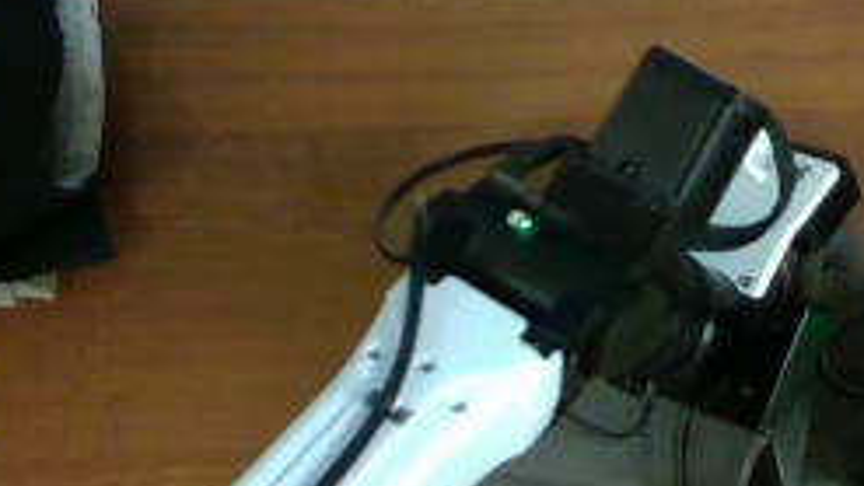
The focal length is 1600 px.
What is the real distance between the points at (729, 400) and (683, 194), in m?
0.115
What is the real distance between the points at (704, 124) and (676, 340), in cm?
10.2
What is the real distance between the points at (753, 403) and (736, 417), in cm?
1.0
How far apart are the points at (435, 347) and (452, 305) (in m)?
0.019
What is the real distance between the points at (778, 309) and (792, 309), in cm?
0.7
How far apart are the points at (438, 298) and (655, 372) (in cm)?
16.4
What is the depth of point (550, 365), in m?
0.536
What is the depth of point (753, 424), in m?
0.689
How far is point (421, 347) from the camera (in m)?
0.526
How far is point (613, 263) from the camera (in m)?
0.554
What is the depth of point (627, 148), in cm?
60.0
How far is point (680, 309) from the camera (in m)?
0.657
